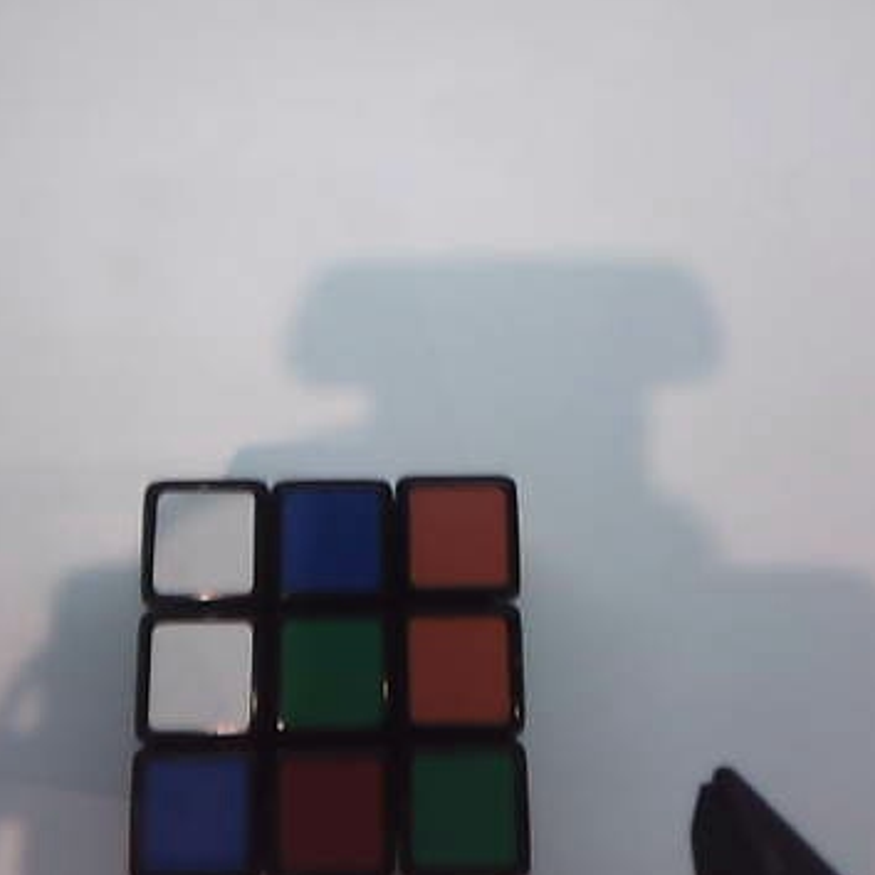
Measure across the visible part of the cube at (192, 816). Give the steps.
True size ≈ 1.8 cm
Opposite edges: (132, 816), (255, 816)
Apparent size = 255 - 132 = 123 px
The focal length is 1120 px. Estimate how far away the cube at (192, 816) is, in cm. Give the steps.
Depth = focal length × true size / apparent size = 1120 × 1.8 / 123 = 16.4 cm
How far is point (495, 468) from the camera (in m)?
0.232
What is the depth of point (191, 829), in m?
0.160
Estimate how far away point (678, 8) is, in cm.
25.2
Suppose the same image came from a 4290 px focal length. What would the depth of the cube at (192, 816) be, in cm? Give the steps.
Depth = focal length × true size / apparent size = 4290 × 1.8 / 123 = 62.8 cm
